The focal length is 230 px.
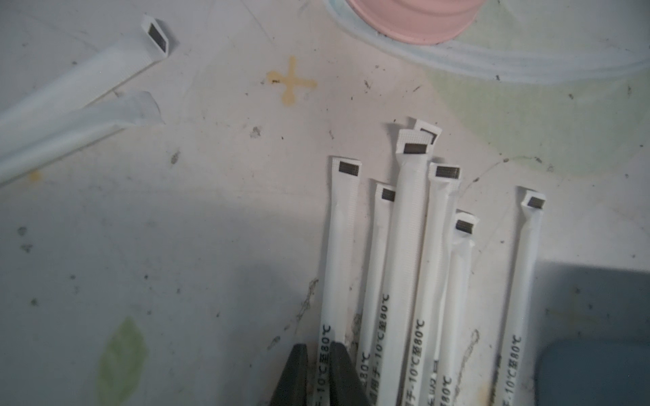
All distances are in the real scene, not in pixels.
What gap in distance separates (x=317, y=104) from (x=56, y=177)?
0.11 meters

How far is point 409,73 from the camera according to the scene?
0.12 m

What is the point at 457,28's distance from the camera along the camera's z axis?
11.9 cm

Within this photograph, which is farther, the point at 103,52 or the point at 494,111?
the point at 494,111

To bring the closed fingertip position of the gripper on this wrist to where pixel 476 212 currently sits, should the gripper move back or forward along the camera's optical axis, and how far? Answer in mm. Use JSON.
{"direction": "forward", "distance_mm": 22}

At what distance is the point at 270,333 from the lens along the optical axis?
0.315 feet

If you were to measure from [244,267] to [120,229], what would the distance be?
0.173 ft

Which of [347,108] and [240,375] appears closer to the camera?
[240,375]

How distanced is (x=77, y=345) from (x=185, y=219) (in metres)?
0.06

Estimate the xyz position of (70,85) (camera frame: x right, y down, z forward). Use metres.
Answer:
(-0.104, -0.053, 0.096)

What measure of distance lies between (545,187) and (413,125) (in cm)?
8.3

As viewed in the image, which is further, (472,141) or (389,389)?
(472,141)

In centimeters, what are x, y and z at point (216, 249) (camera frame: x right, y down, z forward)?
(-4.3, 1.3, 9.8)

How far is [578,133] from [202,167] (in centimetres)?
21.0

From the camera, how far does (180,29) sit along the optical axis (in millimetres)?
107

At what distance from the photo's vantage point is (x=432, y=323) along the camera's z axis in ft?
0.35

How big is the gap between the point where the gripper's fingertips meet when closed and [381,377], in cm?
3.2

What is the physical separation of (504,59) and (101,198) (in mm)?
216

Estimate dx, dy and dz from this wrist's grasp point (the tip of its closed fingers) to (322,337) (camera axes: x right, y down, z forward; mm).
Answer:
(2, -2, 2)

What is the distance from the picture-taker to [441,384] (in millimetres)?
103

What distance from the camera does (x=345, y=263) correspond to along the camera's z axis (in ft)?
0.34

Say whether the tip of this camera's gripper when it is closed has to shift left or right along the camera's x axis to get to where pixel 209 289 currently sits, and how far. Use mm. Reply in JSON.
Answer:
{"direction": "left", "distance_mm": 45}

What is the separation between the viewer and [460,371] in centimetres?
10.6

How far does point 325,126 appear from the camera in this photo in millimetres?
111

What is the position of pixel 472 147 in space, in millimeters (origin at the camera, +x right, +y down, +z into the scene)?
(83, -35, 122)
